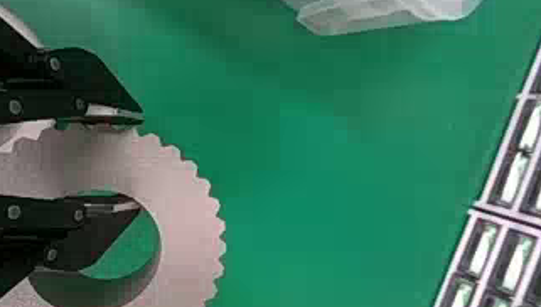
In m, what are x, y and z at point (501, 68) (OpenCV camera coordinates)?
(0.301, -0.111, 0.459)

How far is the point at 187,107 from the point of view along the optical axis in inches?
11.36

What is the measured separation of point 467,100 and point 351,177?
196 millimetres

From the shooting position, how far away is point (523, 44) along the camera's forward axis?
1.548 ft

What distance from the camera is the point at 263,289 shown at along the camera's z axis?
0.34 m

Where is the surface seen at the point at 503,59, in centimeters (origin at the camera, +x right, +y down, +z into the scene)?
(30.2, -12.2, 45.8)

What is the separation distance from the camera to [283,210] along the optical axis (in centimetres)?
34.0

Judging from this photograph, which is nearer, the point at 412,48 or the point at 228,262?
the point at 228,262

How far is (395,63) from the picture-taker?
1.234ft

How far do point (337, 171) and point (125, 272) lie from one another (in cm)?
21.0

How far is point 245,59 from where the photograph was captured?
0.30 meters

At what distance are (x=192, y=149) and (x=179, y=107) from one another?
35 millimetres

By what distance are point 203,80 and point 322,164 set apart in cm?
13.9

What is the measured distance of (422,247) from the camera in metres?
0.44

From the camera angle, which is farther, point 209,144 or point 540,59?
point 540,59

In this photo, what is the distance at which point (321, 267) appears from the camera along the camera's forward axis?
0.37 meters

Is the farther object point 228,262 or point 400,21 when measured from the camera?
point 228,262

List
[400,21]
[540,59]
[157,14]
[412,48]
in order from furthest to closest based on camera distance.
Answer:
[540,59]
[412,48]
[157,14]
[400,21]

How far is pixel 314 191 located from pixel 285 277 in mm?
88

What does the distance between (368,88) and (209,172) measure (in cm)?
18.0

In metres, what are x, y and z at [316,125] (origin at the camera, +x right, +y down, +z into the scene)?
(0.043, -0.026, 0.344)

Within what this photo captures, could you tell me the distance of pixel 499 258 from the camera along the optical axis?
41.4 cm

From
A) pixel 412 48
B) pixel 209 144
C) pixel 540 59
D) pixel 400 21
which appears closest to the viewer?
pixel 400 21
